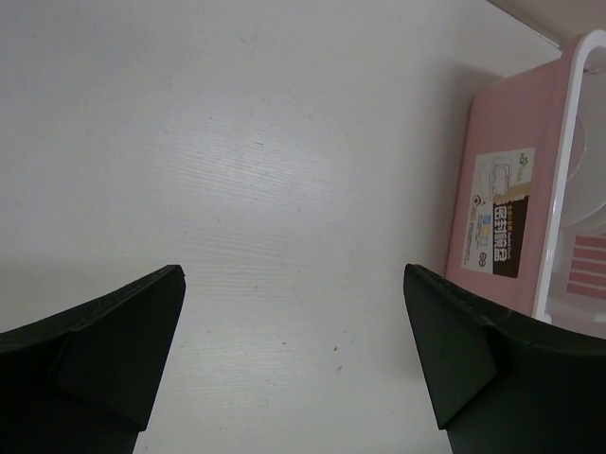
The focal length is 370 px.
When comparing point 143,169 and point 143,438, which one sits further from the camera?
point 143,438

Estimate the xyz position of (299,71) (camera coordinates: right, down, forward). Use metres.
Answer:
(-0.006, -0.168, 0.385)

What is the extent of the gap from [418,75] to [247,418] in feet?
1.479

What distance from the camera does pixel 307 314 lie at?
41.7 centimetres

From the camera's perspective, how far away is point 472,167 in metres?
0.486

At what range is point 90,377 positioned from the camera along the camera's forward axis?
0.285ft

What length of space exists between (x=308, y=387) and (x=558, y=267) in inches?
18.96

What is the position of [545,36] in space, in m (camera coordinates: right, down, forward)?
(0.380, -0.311, 0.581)

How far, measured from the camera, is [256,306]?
0.387m

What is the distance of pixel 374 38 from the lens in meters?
0.423

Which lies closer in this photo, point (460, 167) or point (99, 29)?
point (99, 29)

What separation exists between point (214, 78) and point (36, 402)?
32.8 centimetres

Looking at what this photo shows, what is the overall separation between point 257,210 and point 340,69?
183 millimetres

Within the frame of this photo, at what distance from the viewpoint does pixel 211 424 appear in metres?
0.376

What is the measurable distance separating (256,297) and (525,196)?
31.8cm

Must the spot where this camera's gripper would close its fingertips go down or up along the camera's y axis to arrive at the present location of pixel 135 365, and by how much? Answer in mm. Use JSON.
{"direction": "down", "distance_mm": 23}

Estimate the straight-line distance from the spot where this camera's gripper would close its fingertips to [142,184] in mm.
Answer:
229

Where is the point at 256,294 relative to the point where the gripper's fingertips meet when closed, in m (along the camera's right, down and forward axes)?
(-0.046, 0.049, 0.236)

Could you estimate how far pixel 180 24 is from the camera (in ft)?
1.070

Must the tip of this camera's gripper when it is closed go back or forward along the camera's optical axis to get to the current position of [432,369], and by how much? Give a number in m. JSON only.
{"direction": "back", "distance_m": 0.031}

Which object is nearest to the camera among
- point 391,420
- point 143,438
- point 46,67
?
point 46,67

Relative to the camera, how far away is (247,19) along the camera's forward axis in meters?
0.354

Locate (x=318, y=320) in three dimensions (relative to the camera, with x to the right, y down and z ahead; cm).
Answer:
(1.5, 10.1, 42.5)

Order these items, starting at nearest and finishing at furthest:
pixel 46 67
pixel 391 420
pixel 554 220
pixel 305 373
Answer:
pixel 46 67, pixel 554 220, pixel 305 373, pixel 391 420

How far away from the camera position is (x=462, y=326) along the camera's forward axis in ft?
0.313

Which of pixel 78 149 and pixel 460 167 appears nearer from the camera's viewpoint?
pixel 78 149

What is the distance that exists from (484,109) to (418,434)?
1.507 feet
